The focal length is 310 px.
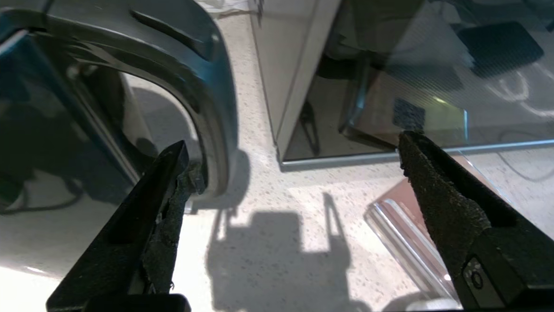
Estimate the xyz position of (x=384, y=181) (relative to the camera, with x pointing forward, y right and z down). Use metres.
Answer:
(0.327, 0.116, 0.027)

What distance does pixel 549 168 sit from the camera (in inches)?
14.02

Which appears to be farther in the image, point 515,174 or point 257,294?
point 515,174

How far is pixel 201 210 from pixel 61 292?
21.9 centimetres

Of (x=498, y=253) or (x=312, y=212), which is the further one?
(x=312, y=212)

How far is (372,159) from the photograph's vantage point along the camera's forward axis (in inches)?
13.27

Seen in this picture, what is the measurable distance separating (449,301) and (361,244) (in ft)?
0.271

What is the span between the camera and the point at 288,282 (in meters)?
0.267

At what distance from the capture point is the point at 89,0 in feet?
0.272

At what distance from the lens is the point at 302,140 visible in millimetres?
260

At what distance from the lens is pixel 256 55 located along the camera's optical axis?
0.375 metres

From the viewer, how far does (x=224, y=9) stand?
0.384m

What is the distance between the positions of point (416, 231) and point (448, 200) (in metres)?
0.205

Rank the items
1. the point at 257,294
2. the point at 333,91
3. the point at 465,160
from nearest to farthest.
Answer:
the point at 333,91, the point at 257,294, the point at 465,160

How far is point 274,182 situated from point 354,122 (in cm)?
10.0

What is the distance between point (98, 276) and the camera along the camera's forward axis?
0.212 ft

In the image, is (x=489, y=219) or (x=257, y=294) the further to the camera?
(x=257, y=294)

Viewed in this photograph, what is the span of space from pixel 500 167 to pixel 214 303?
1.114 ft

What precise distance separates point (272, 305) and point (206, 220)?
9.3cm

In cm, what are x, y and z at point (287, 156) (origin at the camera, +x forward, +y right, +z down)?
(27.9, 1.0, 0.1)

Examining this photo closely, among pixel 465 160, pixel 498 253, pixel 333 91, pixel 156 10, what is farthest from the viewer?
pixel 465 160

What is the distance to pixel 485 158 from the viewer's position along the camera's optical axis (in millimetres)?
347

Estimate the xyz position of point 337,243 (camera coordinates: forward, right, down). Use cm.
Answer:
(28.9, 5.7, 8.3)
